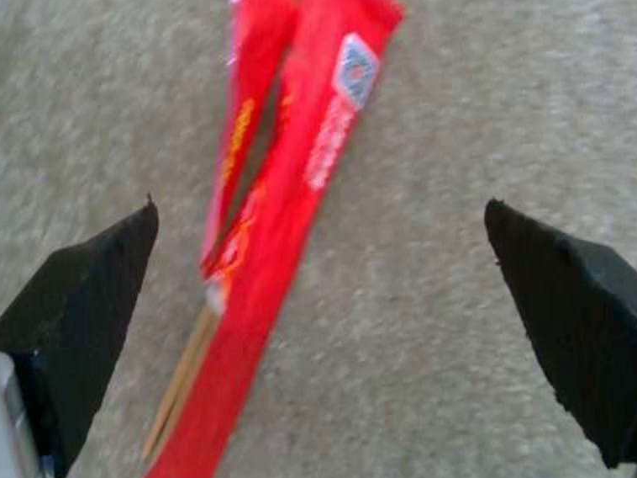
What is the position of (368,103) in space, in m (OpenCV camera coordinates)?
(0.025, -0.052, 0.207)

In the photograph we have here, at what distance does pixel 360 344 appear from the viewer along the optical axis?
200 millimetres

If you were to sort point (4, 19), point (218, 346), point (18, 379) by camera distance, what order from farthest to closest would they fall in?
point (4, 19), point (218, 346), point (18, 379)

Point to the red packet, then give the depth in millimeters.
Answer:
(291, 194), 181 millimeters

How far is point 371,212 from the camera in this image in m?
0.20

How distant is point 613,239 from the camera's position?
0.617 ft

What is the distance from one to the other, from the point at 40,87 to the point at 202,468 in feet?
0.63

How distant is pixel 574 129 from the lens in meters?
0.19

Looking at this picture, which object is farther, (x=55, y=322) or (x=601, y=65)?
(x=601, y=65)

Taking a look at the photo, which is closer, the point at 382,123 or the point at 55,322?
the point at 55,322

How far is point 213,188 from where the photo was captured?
0.708 feet

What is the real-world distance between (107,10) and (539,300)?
0.25 metres

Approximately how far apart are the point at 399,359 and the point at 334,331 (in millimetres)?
32

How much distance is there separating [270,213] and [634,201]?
0.527 feet

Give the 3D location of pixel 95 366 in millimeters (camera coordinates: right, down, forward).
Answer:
(-49, 21, 87)

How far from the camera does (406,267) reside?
20.0 centimetres

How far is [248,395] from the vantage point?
204 millimetres

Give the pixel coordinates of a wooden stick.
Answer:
(182, 379)

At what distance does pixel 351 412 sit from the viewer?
0.651 ft
